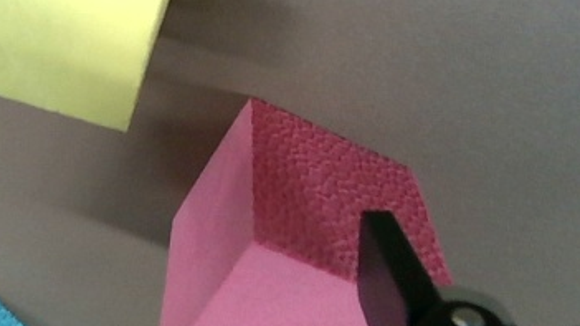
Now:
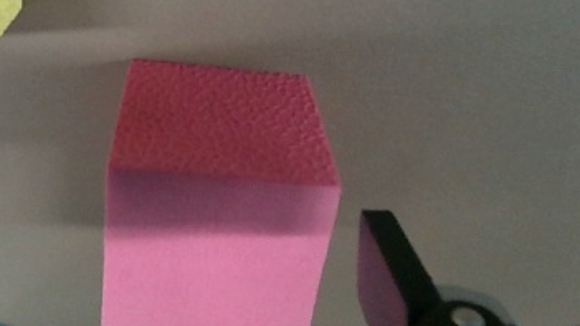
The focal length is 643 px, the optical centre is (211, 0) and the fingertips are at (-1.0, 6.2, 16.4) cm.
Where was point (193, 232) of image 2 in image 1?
[301, 320]
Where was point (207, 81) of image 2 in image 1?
[326, 150]
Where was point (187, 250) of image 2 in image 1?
out of view
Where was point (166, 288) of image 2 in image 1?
out of view
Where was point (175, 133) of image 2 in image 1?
[310, 214]
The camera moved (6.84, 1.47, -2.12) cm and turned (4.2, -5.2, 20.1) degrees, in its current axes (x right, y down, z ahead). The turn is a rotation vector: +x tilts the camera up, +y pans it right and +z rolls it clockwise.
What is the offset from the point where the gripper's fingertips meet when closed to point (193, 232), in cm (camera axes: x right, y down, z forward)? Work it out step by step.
Match in image 1: (301, 320)
Lens distortion: small
Without the rotation = (301, 320) rotated by (-4.2, 5.2, -20.1) degrees = (486, 324)
Disparity in x = 486 - 193 = 293 px
Pixels from centre = 486 - 211 = 275 px
Depth = (focal length · move right - pixels from centre · move ahead) / disparity = (643 · 6.84 - 275 · (-2.12)) / 293 = (4398.12 - (-583)) / 293 = 4981.12 / 293 = 17.0 cm
Right of the camera = (x - centre x) · depth / focal length = (193 - 211) · 17.0 / 643 = -0.5 cm
Down from the camera = (y - centre y) · depth / focal length = (232 - 0) · 17.0 / 643 = 6.1 cm
From the fingertips = (right, down, depth) - fingertips = (-0.5, 6.1, 17.0) - (-1.0, 6.2, 16.4) = (0.5, -0.1, 0.6) cm
Would closing now pinch that exact spot? maybe
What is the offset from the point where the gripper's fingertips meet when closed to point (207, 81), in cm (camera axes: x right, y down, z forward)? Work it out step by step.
Match in image 1: (326, 150)
Lens distortion: small
Without the rotation = (326, 150) rotated by (-4.2, 5.2, -20.1) degrees = (444, 142)
Disparity in x = 444 - 207 = 237 px
Pixels from centre = 444 - 211 = 233 px
Depth = (focal length · move right - pixels from centre · move ahead) / disparity = (643 · 6.84 - 233 · (-2.12)) / 237 = (4398.12 - (-493.96)) / 237 = 4892.08 / 237 = 20.6 cm
Right of the camera = (x - centre x) · depth / focal length = (207 - 211) · 20.6 / 643 = -0.1 cm
Down from the camera = (y - centre y) · depth / focal length = (81 - 0) · 20.6 / 643 = 2.6 cm
From the fingertips = (right, down, depth) - fingertips = (-0.1, 2.6, 20.6) - (-1.0, 6.2, 16.4) = (0.9, -3.6, 4.2) cm
Would closing now pinch that exact spot? no
